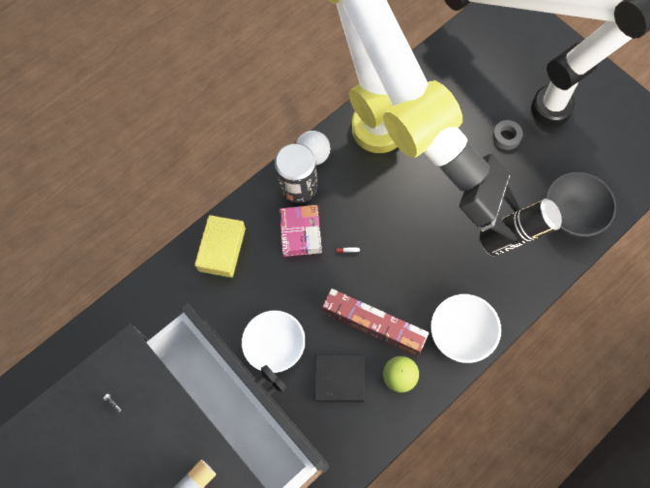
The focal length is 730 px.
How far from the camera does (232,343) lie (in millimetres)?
1321

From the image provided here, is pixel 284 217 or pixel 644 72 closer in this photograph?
pixel 284 217

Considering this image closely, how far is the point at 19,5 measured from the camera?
7.913 ft

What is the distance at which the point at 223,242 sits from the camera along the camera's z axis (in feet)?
4.421

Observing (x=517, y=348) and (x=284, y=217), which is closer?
(x=284, y=217)

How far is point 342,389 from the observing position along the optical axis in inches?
49.77

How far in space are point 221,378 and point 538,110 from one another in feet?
2.690

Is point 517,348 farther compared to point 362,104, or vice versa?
point 517,348

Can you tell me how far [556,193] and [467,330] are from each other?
1.065ft

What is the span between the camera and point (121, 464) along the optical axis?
932 millimetres

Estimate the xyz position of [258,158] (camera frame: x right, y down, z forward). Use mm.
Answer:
(-196, -255, 2190)

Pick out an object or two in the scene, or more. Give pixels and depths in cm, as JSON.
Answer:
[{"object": "box", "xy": [300, 230], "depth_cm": 136.1}, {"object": "bowl", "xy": [465, 328], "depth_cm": 131.1}, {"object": "can", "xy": [296, 172], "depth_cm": 131.4}]

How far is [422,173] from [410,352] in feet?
1.176

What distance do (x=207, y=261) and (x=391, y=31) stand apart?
52.6cm

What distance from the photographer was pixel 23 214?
214.9cm

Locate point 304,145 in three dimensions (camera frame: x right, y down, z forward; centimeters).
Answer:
(-3.8, -17.9, 133.5)

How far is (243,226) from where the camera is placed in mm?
1369

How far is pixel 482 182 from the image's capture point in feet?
3.704
